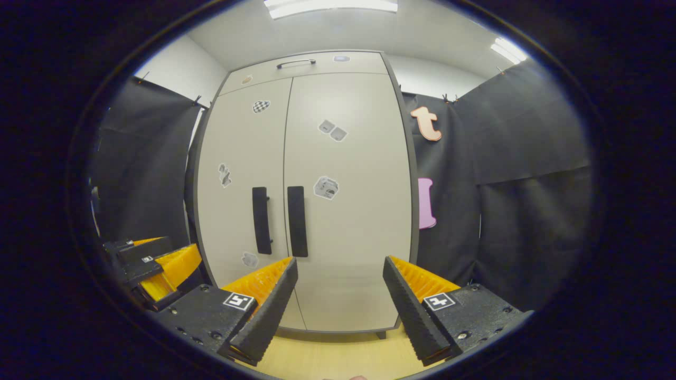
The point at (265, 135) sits 0.33m from the camera.
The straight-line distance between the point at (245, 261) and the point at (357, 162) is 0.36m.
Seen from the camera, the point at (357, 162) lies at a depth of 0.32m.
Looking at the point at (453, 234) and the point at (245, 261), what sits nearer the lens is the point at (245, 261).
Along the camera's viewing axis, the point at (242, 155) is 0.32m out.
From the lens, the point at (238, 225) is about 0.32m away.
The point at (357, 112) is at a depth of 0.32m.
